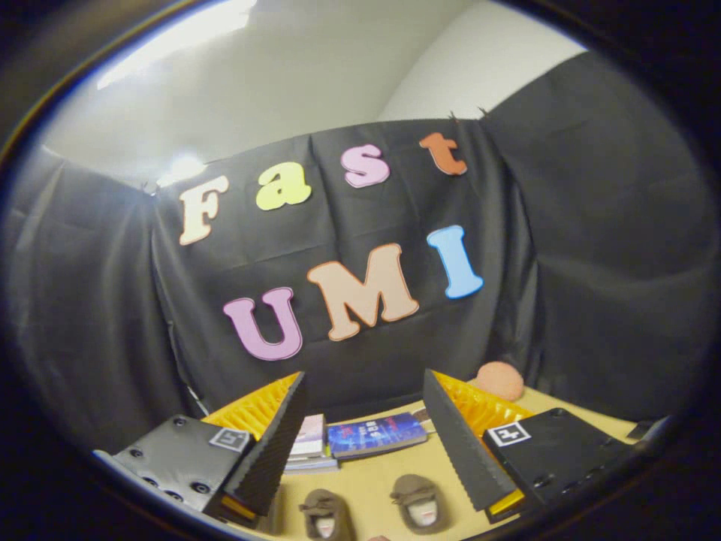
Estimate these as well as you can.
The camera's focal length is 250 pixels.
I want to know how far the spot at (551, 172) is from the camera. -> 71 cm
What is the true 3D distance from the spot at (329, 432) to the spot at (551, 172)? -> 134 cm
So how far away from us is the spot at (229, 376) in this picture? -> 84 cm
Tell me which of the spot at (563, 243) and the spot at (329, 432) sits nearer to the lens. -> The spot at (329, 432)
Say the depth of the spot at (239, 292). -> 89 cm
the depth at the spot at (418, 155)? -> 98 cm
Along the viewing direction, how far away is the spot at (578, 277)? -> 68 cm
